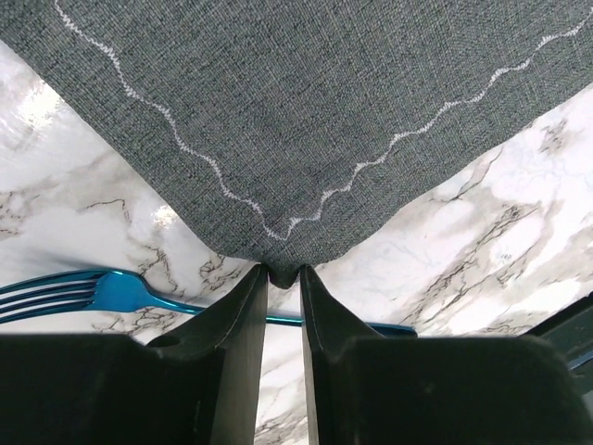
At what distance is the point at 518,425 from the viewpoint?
29 millimetres

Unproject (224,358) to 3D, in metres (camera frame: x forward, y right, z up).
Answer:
(0.061, -0.013, -0.022)

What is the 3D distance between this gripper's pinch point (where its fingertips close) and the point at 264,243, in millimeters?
19

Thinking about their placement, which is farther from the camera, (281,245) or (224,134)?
(281,245)

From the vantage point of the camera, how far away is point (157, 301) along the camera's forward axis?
16.6 cm

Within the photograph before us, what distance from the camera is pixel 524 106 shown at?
0.497 feet

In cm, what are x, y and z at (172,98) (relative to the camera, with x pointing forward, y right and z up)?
(12.3, -4.3, 4.4)

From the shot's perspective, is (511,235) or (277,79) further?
(511,235)

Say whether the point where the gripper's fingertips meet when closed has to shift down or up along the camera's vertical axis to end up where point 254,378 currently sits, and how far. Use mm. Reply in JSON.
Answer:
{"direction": "down", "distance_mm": 24}

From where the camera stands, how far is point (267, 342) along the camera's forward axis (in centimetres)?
20.3

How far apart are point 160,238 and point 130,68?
0.220 ft

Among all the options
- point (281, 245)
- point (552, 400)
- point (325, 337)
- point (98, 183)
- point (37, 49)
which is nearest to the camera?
point (552, 400)

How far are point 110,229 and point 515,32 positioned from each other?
0.571 feet

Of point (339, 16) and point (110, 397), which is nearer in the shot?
point (110, 397)

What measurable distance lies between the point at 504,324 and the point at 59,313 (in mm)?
262

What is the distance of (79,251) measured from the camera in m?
0.148

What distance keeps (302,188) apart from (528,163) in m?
0.112

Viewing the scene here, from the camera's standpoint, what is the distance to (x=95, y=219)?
0.142m

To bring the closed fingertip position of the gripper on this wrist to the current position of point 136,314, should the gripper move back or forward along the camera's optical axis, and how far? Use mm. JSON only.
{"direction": "forward", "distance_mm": 22}

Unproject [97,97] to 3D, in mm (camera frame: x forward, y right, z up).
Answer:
(119, -66, 43)

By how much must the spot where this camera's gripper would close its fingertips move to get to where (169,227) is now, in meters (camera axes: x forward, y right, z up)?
(0.002, -0.048, 0.018)

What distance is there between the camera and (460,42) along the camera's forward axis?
0.132 metres

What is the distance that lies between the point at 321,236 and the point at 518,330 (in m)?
0.181

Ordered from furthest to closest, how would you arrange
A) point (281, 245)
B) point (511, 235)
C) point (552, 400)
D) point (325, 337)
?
point (511, 235) → point (281, 245) → point (325, 337) → point (552, 400)

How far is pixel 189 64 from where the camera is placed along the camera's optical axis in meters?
0.119

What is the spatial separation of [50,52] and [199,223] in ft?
0.246

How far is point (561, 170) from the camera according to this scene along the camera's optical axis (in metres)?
0.180
